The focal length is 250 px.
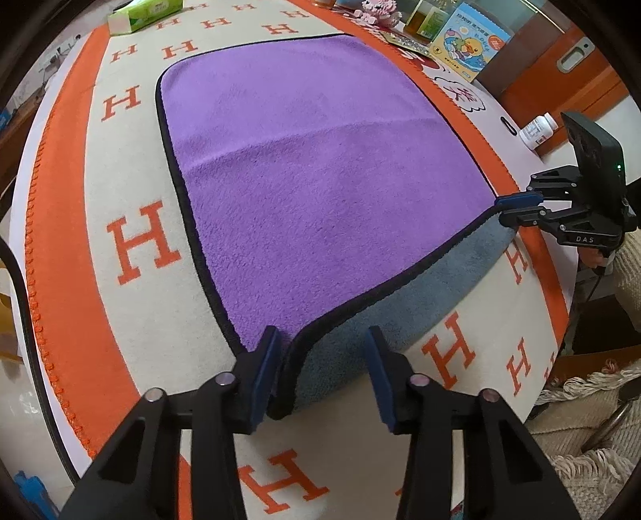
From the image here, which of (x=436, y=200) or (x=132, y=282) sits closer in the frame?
(x=132, y=282)

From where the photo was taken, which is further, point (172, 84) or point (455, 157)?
point (455, 157)

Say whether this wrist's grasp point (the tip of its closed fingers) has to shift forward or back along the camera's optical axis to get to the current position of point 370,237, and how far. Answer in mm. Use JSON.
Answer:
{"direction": "forward", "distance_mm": 27}

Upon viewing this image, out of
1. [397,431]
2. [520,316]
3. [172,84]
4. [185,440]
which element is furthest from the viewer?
[520,316]

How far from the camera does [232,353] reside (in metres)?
0.12

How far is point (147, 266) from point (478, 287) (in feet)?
0.81

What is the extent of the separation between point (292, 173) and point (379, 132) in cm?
9.7

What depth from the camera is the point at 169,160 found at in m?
0.14

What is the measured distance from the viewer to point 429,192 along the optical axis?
18.4 centimetres

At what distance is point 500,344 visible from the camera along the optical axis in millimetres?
173

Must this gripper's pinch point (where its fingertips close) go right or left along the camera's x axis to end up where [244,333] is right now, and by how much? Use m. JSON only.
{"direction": "left", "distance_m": 0.039}

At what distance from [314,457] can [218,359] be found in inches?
3.26

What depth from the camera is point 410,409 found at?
0.07 m

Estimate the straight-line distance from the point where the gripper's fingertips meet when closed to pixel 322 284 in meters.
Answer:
0.03

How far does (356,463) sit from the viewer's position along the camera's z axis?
0.397ft

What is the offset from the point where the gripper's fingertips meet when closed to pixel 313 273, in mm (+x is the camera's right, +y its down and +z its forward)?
(-3, -33, 11)

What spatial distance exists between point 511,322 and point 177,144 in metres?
0.33

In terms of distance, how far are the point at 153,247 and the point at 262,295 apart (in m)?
0.07

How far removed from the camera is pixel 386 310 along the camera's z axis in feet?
0.45

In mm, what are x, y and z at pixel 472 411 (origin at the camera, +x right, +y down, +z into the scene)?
(52, 48, 62)

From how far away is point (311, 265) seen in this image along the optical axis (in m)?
0.14

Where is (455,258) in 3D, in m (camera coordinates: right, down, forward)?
(0.104, -0.009, 0.167)

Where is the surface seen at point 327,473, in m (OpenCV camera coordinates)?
(0.006, 0.127, 0.115)

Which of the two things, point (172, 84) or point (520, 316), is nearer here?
point (172, 84)

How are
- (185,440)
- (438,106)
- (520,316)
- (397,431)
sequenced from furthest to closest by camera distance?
(438,106) → (520,316) → (185,440) → (397,431)

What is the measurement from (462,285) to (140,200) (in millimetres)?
235

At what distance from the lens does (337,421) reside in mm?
126
